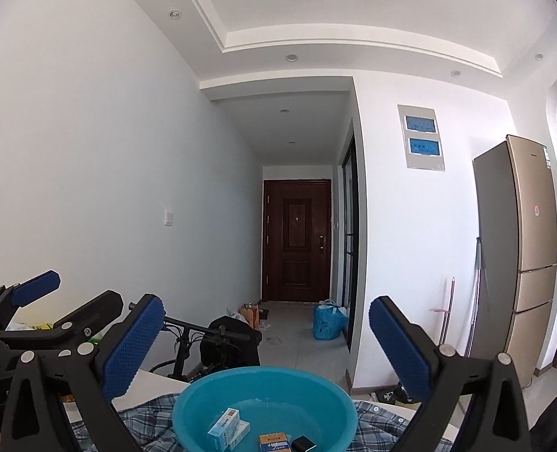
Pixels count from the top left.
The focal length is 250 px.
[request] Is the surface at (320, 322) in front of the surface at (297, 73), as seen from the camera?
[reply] no
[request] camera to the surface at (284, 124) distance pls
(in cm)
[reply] around 267 centimeters
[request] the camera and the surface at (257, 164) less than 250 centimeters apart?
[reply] no
